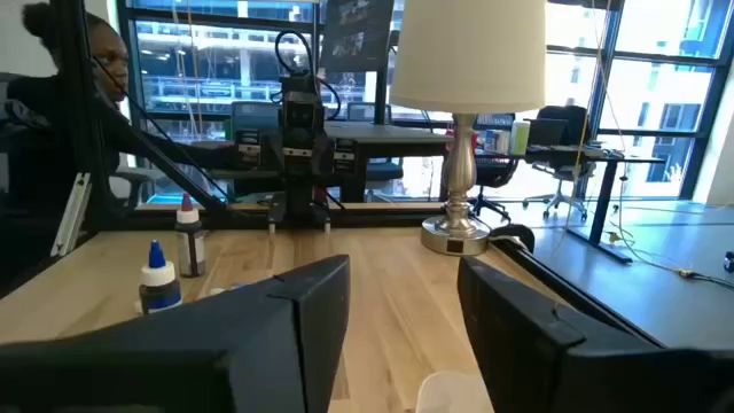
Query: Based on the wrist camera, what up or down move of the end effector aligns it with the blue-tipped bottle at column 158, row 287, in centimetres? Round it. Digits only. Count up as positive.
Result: -13
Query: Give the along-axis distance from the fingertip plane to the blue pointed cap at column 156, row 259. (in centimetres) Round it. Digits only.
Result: 20
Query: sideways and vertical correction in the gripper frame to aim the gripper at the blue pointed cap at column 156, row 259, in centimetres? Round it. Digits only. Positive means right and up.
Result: (-21, -11)
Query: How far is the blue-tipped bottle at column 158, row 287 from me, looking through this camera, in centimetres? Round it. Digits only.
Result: 34
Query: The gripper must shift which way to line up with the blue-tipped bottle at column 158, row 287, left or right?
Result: left
